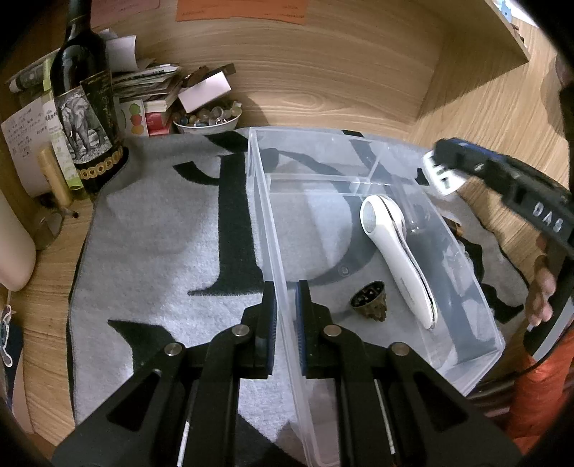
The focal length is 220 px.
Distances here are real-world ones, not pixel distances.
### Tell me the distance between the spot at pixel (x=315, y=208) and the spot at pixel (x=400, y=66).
I'd say 38.5 cm.

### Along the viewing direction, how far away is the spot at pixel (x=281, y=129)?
Roughly 20.1 cm.

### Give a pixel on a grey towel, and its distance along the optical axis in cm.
(x=161, y=244), 18.4 cm

